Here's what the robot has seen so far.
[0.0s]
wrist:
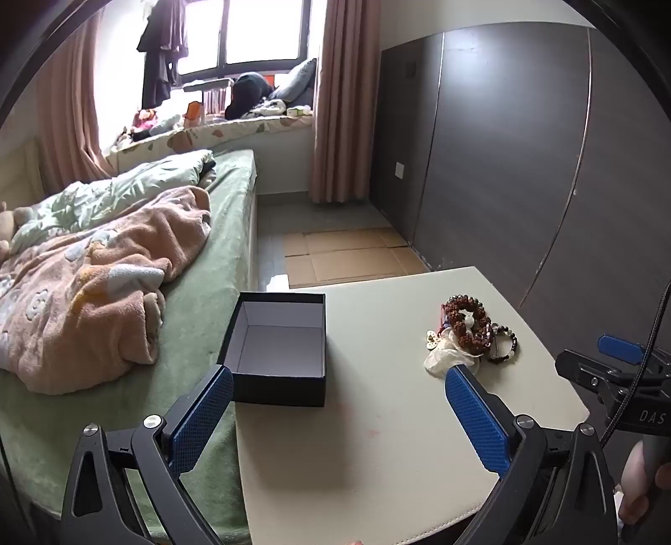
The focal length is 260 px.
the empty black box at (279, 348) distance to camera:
305 mm
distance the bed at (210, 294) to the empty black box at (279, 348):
164 mm
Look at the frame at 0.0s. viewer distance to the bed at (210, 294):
376 mm
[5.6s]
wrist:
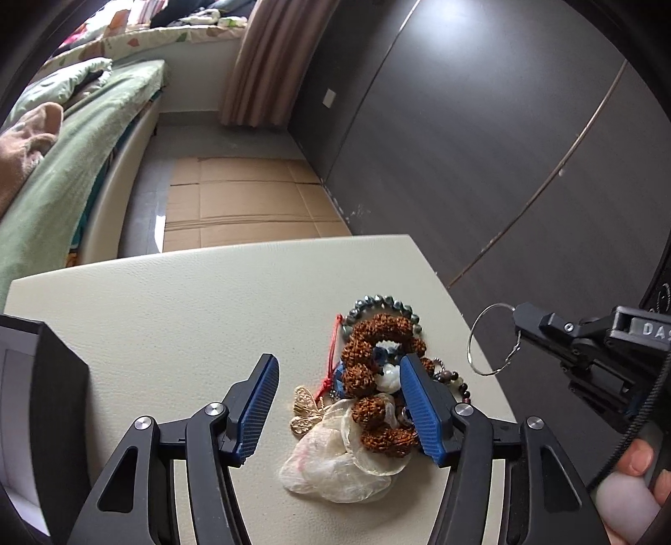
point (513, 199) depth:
453 mm
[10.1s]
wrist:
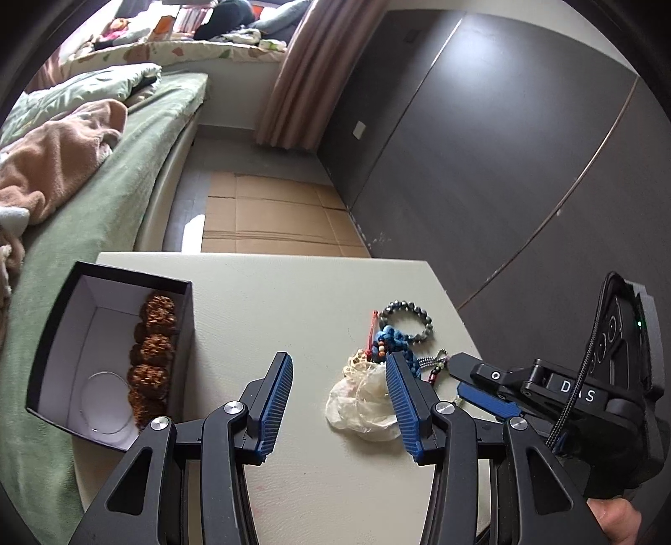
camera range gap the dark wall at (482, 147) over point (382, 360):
370 mm
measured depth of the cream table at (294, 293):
258 mm
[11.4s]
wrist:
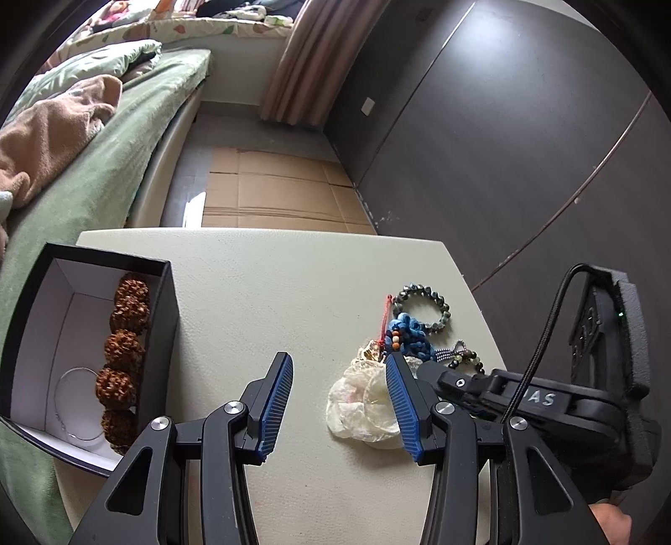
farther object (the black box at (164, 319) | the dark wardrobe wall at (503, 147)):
the dark wardrobe wall
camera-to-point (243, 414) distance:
72 mm
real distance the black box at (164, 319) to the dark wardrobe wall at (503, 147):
796 mm
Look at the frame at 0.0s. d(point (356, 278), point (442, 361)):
881 mm
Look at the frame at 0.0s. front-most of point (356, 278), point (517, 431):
point (517, 431)
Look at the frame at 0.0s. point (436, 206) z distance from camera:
1086 mm
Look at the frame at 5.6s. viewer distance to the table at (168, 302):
152 mm
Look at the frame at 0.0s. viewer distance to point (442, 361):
281 mm
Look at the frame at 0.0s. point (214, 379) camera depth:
88 mm
